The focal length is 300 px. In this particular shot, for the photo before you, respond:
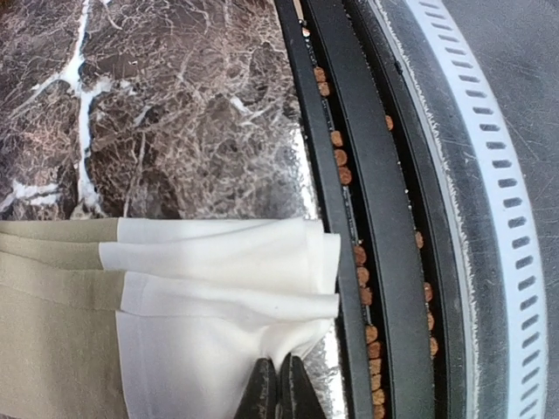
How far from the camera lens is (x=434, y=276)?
115 millimetres

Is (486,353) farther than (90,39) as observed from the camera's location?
No

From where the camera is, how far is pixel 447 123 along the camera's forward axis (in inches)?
5.05

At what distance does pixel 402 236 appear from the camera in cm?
11.6

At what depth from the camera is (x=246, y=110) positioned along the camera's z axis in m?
0.122

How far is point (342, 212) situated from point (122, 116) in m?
0.103

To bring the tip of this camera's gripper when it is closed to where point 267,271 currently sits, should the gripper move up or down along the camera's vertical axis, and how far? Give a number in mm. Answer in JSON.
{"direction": "up", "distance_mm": 34}

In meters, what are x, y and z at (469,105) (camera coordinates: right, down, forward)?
(0.109, -0.058, 0.134)

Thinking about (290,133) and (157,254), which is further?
(290,133)

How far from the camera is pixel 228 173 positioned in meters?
0.115

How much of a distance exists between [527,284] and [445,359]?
6.4cm

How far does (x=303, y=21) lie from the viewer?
0.141 m

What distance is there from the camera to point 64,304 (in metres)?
0.092

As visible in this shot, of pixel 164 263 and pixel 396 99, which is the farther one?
pixel 396 99

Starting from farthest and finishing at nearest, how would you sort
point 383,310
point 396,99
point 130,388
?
point 396,99
point 383,310
point 130,388

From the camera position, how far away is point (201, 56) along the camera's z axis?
0.127 m

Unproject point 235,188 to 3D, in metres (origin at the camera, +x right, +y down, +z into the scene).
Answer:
(-0.014, -0.008, 0.114)

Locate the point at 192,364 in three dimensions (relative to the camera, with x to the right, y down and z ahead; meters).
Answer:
(-0.027, 0.052, 0.090)

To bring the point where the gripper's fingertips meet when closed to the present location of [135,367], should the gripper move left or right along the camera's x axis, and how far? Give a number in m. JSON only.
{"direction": "left", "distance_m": 0.050}

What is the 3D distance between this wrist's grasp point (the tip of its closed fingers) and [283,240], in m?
0.045

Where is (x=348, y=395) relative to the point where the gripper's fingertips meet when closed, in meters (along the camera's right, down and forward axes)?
(0.027, 0.019, 0.008)

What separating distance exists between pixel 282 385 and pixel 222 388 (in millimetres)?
24

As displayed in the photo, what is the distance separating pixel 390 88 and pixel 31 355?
0.204 metres

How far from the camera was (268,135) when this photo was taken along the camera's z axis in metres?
0.120

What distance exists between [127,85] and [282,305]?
4.58 inches

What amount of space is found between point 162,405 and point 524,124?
24.1cm

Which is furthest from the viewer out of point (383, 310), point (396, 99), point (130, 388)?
point (396, 99)
